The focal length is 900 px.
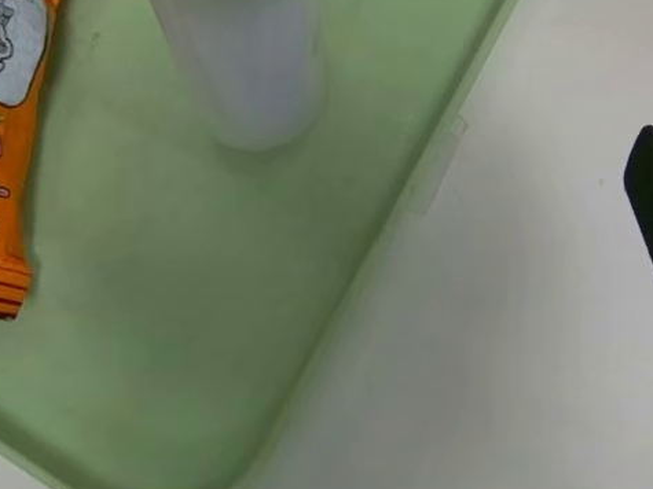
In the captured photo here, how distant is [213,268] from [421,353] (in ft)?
0.19

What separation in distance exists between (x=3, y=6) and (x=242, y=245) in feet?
0.30

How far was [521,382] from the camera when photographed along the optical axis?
0.772ft

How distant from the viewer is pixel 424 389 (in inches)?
9.27

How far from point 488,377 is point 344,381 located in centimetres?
3.6

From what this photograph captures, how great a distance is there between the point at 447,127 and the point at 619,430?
0.09 metres

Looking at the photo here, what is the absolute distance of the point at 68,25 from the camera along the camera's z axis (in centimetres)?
26.5

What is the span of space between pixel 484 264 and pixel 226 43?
0.317ft

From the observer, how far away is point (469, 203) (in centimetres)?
24.8

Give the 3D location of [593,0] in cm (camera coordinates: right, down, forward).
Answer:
(7.5, -7.0, 26.3)

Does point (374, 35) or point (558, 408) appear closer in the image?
point (558, 408)

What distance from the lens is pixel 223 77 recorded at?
0.20 metres

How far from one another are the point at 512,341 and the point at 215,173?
0.09 metres

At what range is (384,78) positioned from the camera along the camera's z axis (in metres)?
0.26

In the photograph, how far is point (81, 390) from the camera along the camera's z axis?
0.24 meters

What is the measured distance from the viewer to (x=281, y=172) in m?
0.25

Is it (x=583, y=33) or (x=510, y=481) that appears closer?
(x=510, y=481)

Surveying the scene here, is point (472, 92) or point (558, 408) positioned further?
point (472, 92)

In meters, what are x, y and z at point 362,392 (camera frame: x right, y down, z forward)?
(0.008, 0.038, 0.236)

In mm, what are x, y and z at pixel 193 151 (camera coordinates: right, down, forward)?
(-39, -27, 252)

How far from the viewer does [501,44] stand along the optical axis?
10.26 inches
